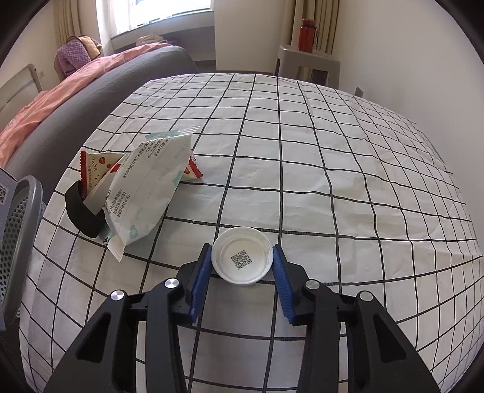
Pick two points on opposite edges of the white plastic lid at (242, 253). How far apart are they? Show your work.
Actual size ≈ 4.0 cm
Endpoints: (242, 226), (242, 285)
Apparent size = 285 - 226 = 59 px
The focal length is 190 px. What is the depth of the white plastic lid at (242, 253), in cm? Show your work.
Depth = focal length × actual size / apparent size = 190 × 4.0 / 59 = 12.9 cm
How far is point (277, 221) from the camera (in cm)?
14.0
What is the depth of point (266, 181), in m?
0.16
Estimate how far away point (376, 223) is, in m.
0.14
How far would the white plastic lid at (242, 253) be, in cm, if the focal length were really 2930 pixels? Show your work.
Depth = focal length × actual size / apparent size = 2930 × 4.0 / 59 = 198.6 cm
